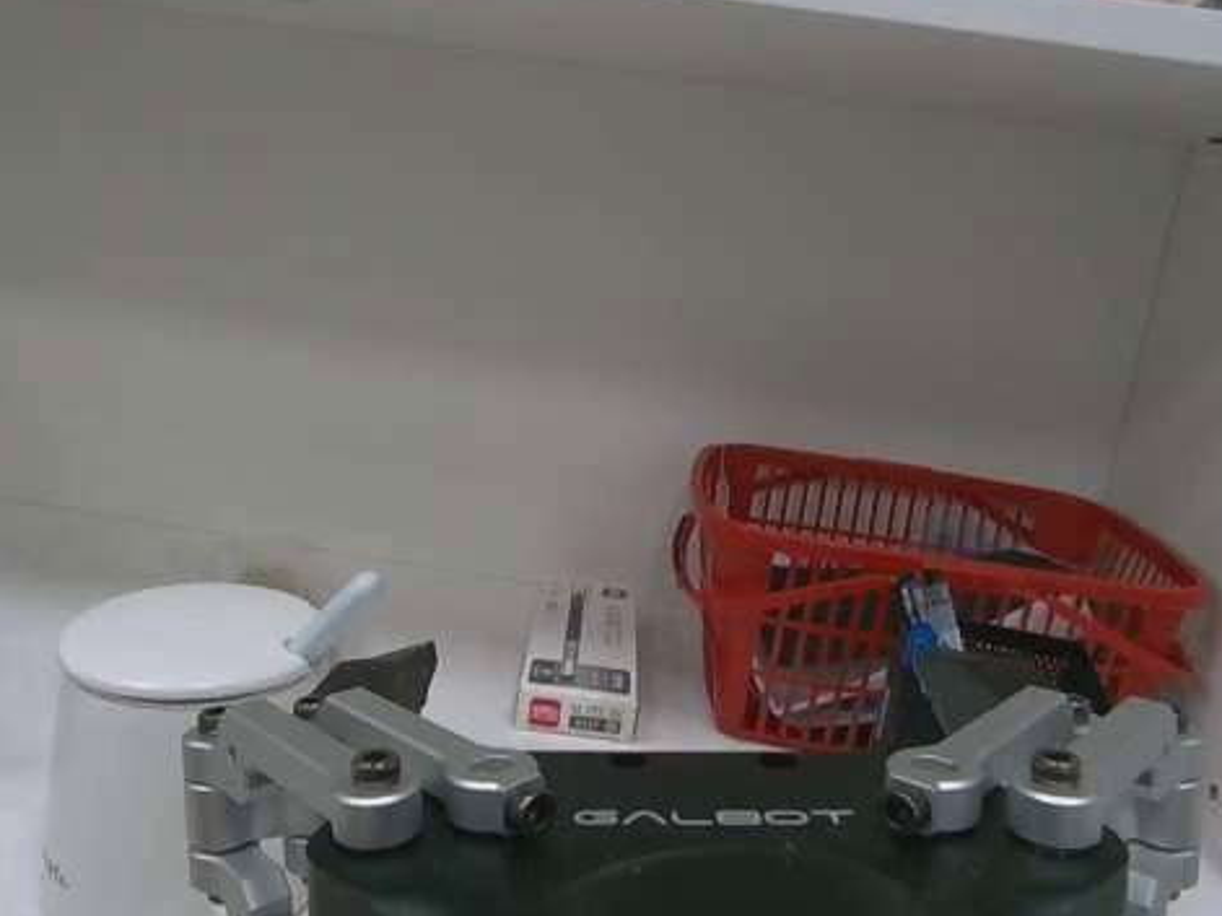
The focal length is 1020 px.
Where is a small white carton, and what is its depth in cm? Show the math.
Position in the image: (579, 660)
Endpoints: (522, 661), (634, 661)
Size in pixels = 634 − 522 = 112 px
True size ≈ 5.7 cm
Distance from the camera = focal length × true size / size in pixels = 1020 × 5.7 / 112 = 51.9 cm
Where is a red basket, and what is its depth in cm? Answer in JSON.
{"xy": [1005, 577], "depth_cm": 44.2}
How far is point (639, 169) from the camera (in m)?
0.60
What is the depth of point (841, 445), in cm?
62.8
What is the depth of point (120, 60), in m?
0.61
